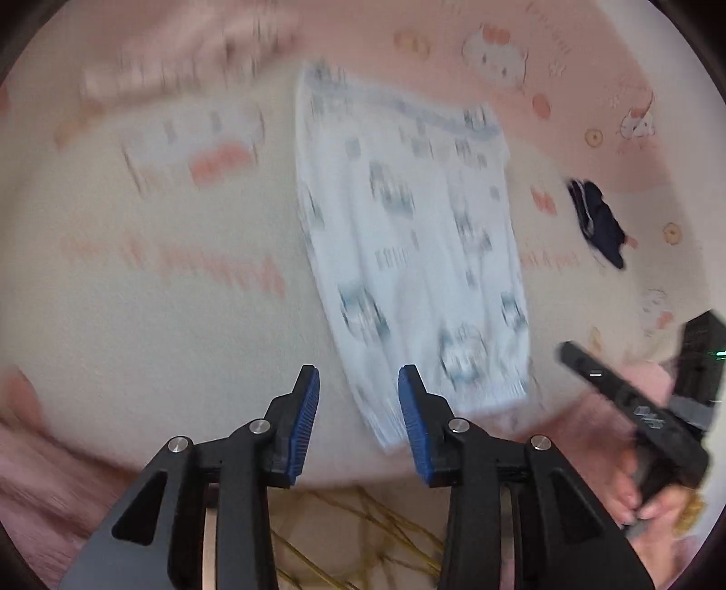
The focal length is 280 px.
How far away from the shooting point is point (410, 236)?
0.684 ft

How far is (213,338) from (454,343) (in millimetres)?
164

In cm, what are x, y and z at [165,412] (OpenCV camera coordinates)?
(-11.4, 6.5, 12.6)

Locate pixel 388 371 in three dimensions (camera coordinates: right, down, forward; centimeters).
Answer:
(1.8, 4.5, 17.6)

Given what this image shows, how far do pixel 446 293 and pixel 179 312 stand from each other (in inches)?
7.33

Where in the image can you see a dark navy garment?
[598, 223]

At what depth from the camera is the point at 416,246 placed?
0.208 metres

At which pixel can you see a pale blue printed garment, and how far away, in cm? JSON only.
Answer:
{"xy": [407, 245], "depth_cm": 20.5}

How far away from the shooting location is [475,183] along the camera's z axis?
0.842 ft

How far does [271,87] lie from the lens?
0.683 ft

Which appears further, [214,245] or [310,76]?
[310,76]

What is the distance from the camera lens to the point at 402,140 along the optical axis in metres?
0.238

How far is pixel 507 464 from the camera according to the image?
0.062 m

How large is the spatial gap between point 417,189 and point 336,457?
216 mm

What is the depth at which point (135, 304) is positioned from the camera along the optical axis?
0.134 meters

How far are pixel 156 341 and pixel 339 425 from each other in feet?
0.406

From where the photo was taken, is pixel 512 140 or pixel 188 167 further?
pixel 512 140

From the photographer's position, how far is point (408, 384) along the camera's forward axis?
10.1cm
